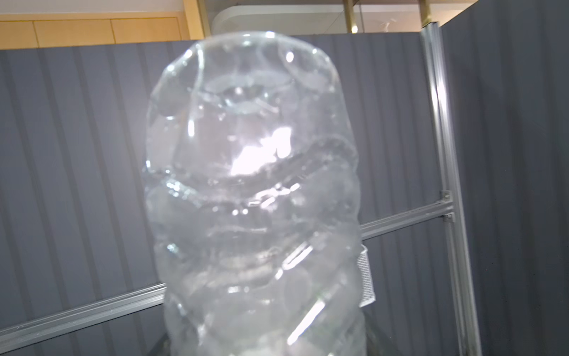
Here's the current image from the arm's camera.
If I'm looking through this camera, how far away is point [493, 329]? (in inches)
The camera is 27.9 inches from point [493, 329].
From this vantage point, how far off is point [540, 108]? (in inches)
That's 21.4 inches.
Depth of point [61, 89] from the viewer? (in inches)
The depth is 17.1 inches.
